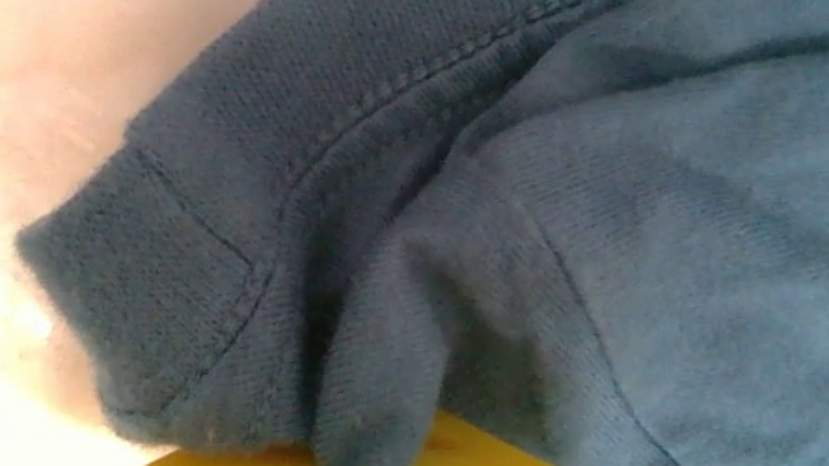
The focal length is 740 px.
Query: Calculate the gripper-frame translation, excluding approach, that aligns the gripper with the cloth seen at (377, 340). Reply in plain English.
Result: I'd say 0.3 centimeters to the right and 1.9 centimeters up.
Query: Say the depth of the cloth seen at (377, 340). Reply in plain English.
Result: The cloth seen at (377, 340) sits about 8.2 centimeters away.
